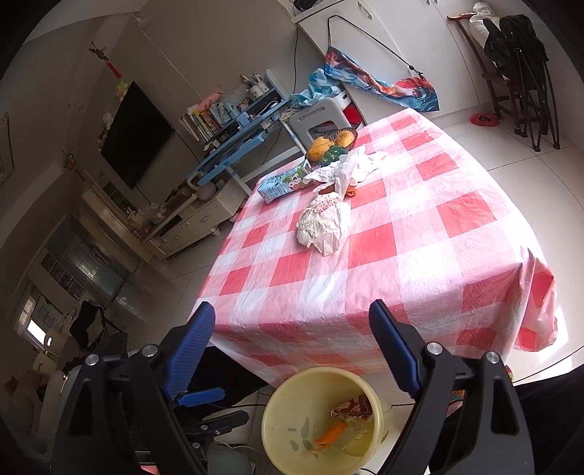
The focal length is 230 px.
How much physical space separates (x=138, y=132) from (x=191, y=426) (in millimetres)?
2409

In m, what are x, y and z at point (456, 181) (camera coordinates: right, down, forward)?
(0.201, -0.078, 0.211)

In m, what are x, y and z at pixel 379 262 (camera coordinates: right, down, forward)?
(0.089, 0.017, 0.217)

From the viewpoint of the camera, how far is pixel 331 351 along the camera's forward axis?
279 millimetres

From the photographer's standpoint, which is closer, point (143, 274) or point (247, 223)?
point (247, 223)

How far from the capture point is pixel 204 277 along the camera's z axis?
5.182ft

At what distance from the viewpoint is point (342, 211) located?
0.282 meters

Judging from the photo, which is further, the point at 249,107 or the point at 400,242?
the point at 249,107

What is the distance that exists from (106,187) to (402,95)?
3.846m

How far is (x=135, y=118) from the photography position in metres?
1.496

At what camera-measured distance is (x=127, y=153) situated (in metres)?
1.814

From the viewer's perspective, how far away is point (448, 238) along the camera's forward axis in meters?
0.178

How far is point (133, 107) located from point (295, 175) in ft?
6.936

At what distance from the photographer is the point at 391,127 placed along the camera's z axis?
0.420m

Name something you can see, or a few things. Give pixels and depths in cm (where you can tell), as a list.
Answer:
- milk carton (283, 183): 44.9 cm
- fruit basket (330, 143)
- tabletop (420, 238): 20.2 cm

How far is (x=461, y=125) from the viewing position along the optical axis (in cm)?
93.6

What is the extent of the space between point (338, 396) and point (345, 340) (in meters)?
0.216

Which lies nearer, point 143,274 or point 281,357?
point 281,357
